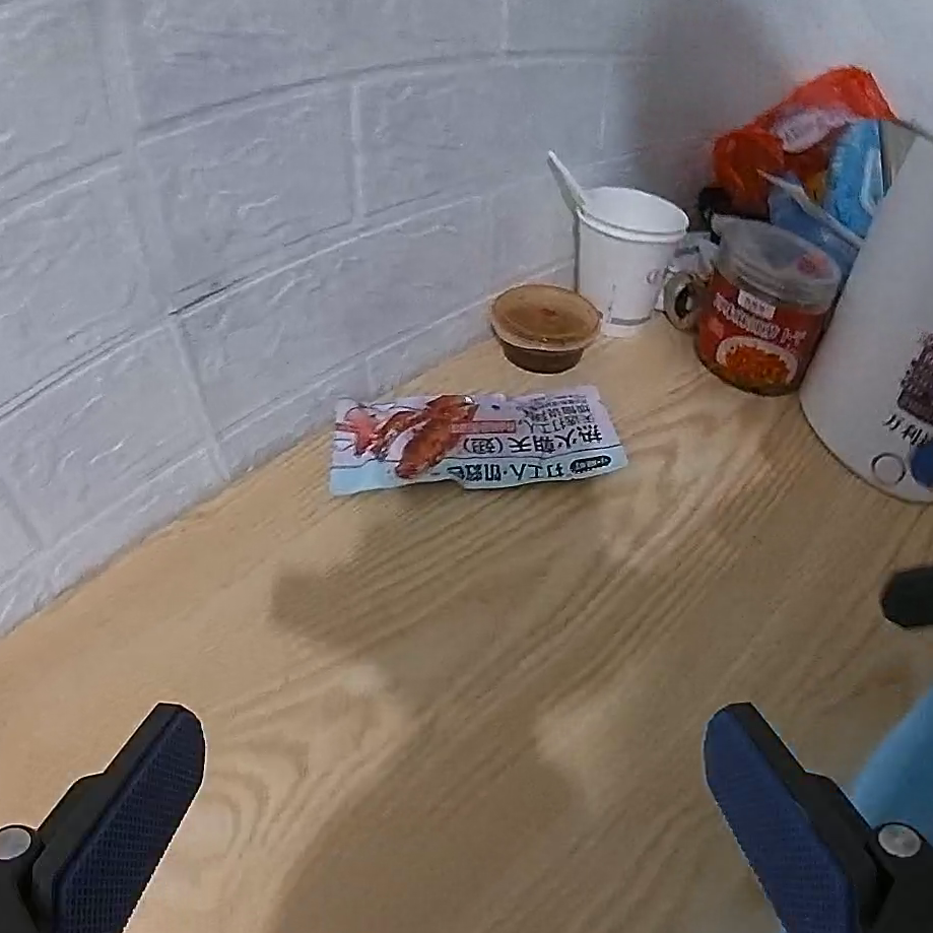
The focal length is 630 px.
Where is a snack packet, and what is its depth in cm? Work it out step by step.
Pixel: (481, 441)
Edge pixels: (332, 449), (617, 433)
Size in the image = sqrt((617 - 332)^2 + (449 - 433)^2) = 285 px
Real size ≈ 15.0 cm
Distance from the camera = focal length * real size / size in the image = 630 * 15.0 / 285 = 33.2 cm
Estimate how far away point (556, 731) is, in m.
0.237
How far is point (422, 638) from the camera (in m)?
0.263
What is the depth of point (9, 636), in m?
0.250
